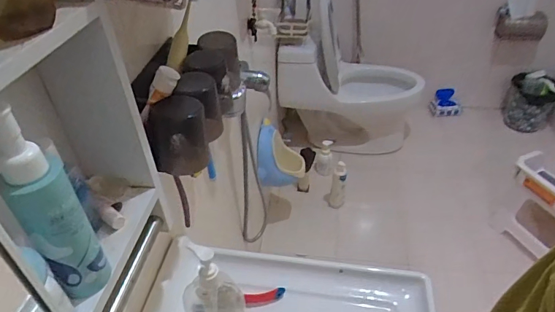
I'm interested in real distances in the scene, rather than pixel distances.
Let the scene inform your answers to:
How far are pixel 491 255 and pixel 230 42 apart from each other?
1.543 meters

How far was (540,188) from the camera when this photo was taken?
4.885ft

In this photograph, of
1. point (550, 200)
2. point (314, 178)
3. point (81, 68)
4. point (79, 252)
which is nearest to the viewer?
point (79, 252)

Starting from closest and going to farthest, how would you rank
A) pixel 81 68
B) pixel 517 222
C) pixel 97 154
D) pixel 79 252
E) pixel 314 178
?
pixel 79 252
pixel 81 68
pixel 97 154
pixel 517 222
pixel 314 178

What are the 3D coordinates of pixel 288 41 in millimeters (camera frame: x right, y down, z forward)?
(47, -513, 1817)

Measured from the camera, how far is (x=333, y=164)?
207.0cm

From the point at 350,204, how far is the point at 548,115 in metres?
1.152

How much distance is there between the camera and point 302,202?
207.6 centimetres

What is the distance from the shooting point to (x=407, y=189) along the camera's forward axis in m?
1.969

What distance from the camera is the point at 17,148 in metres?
0.275

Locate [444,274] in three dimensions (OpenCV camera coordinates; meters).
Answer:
(0.677, 0.482, 1.653)

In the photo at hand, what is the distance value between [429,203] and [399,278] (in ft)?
4.228

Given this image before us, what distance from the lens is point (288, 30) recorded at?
1.751 meters

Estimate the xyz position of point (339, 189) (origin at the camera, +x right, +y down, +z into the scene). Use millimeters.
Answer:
(274, 146, 1788)

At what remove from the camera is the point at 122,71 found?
0.382 meters

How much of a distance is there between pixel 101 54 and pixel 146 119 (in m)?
0.136

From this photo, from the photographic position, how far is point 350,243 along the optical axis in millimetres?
1806

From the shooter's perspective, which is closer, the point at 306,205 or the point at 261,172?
the point at 261,172

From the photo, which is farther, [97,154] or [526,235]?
[526,235]

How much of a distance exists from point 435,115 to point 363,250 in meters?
0.951

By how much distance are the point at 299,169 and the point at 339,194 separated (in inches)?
9.89

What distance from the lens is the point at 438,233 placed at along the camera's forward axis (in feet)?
5.929

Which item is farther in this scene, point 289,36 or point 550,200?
point 289,36
